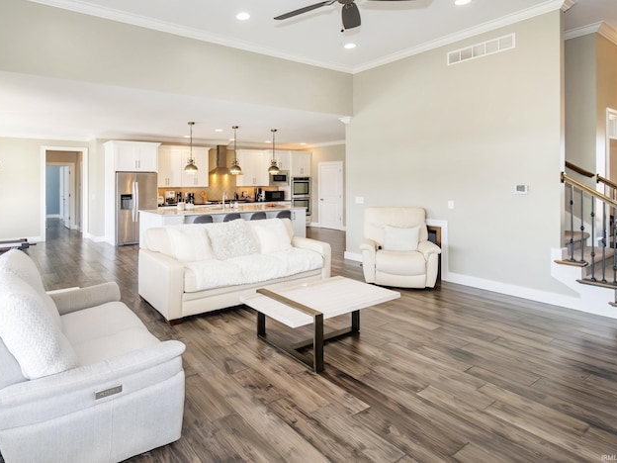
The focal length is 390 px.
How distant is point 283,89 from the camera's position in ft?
19.0

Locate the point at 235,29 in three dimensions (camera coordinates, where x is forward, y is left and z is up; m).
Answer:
(4.81, 0.90, 2.49)

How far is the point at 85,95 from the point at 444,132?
4.78m

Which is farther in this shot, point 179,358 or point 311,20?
point 311,20

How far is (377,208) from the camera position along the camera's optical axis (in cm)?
597

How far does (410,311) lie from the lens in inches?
169

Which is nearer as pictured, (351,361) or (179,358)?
(179,358)

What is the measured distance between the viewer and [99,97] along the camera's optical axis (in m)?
5.04

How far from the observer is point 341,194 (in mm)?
11719

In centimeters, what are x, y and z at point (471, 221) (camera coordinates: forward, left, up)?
(524, -217, 14)

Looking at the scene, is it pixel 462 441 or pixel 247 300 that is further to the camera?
pixel 247 300

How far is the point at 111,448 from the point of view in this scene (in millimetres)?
1843

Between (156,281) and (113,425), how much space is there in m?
2.38

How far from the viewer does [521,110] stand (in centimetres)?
464

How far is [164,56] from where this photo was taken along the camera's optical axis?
4.71 meters

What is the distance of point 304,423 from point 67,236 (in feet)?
34.0

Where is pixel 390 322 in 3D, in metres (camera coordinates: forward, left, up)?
(3.95, -0.82, -0.91)

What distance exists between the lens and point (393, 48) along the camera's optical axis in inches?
224

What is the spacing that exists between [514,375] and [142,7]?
494cm

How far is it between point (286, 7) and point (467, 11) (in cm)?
207

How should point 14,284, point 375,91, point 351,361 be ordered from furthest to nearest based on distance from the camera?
1. point 375,91
2. point 351,361
3. point 14,284

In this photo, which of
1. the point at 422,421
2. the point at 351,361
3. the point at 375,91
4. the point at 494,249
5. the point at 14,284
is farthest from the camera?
the point at 375,91

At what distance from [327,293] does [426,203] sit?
3017 mm
